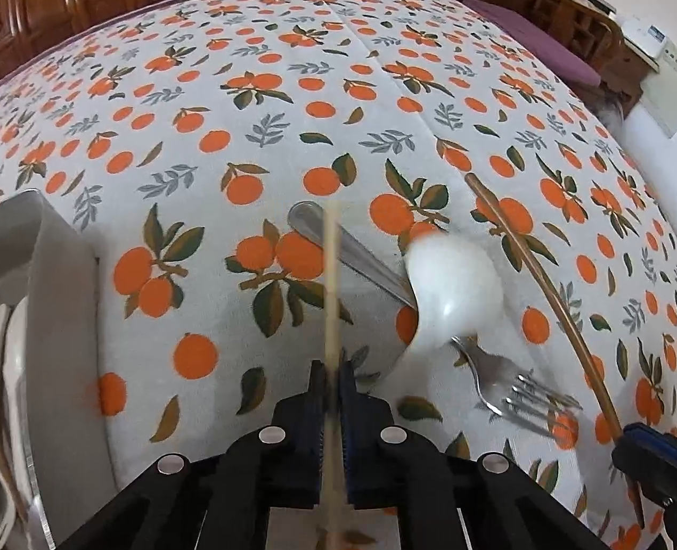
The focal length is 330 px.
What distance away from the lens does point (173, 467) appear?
0.06 metres

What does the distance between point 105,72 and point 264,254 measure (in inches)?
12.73

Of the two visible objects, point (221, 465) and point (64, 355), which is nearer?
point (221, 465)

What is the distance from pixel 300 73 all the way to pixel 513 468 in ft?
0.94

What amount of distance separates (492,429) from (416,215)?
11.9 cm

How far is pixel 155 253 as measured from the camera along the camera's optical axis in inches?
6.01

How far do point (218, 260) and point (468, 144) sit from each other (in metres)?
0.19

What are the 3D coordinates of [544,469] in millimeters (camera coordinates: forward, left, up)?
(120, -105, -97)

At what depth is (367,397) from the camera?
9.7cm

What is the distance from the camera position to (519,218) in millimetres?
187

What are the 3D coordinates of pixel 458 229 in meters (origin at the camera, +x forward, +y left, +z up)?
(0.176, -0.068, 0.026)

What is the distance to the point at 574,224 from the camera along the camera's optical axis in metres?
0.19

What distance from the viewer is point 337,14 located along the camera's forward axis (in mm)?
317

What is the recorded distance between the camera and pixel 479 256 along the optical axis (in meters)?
0.14

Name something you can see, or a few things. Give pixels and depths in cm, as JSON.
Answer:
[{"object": "steel fork", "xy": [509, 380], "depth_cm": 13.9}, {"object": "grey rectangular metal tray", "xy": [62, 354], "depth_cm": 9.4}, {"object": "pale chopstick", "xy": [332, 290], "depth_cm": 15.0}, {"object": "white ceramic spoon", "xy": [456, 285], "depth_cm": 13.5}]

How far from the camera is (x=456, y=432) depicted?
0.13 meters

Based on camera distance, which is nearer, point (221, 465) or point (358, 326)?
point (221, 465)

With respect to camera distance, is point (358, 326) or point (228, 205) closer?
point (358, 326)
